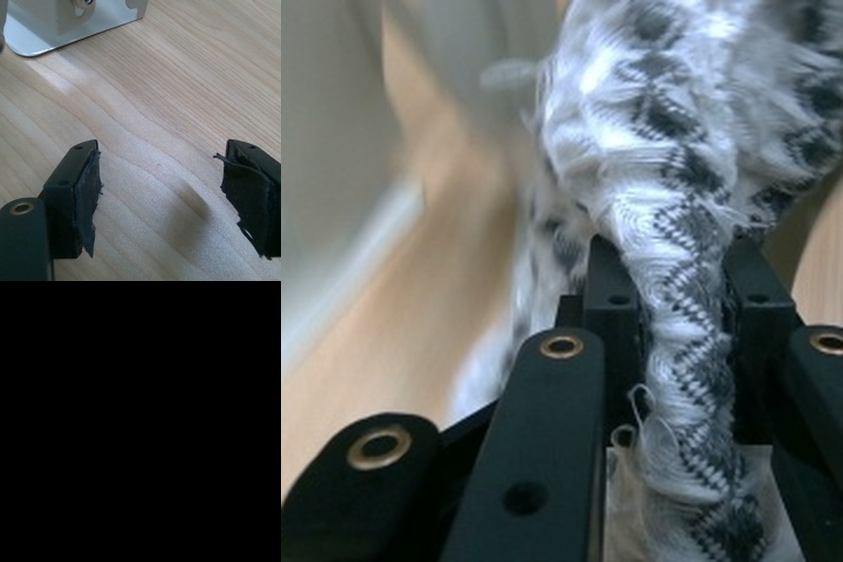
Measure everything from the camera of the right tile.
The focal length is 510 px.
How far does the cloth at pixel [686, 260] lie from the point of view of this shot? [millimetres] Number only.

86

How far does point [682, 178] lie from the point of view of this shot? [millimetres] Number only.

90

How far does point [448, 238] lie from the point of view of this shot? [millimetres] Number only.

207

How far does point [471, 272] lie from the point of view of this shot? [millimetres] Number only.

195

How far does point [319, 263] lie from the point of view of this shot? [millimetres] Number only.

208

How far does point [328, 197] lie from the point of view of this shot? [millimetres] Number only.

229

